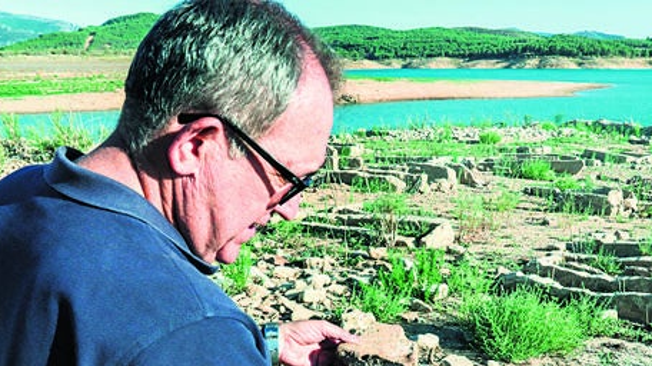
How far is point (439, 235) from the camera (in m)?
6.805
